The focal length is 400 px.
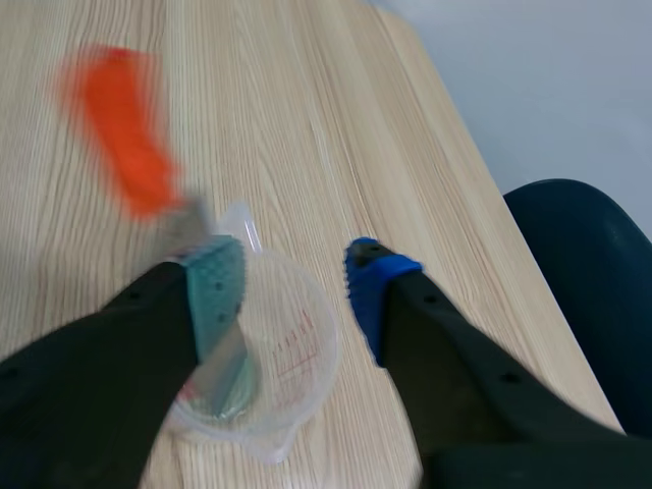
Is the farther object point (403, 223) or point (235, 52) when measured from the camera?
point (235, 52)

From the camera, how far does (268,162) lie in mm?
362

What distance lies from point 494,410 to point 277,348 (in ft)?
0.757

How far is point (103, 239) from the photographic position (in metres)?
0.261

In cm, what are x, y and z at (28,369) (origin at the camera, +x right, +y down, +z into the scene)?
(-4.2, 1.7, 5.4)

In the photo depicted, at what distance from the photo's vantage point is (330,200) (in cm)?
37.1

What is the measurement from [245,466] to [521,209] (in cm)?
43.1

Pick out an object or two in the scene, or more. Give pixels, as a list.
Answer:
- blurred orange handle (123,131)
- beaker (290,371)

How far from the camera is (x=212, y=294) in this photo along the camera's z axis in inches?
3.87

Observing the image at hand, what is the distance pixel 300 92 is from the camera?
0.437 m

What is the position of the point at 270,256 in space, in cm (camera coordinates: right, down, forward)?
(-3.2, 0.7, 20.7)

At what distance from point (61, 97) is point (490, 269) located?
419 mm

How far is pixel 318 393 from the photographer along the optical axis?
182 mm

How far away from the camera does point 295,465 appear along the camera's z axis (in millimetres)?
241

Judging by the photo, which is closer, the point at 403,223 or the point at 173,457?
the point at 173,457

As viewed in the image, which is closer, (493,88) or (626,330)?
(626,330)

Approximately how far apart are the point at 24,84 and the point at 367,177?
0.296m

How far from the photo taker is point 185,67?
1.248ft
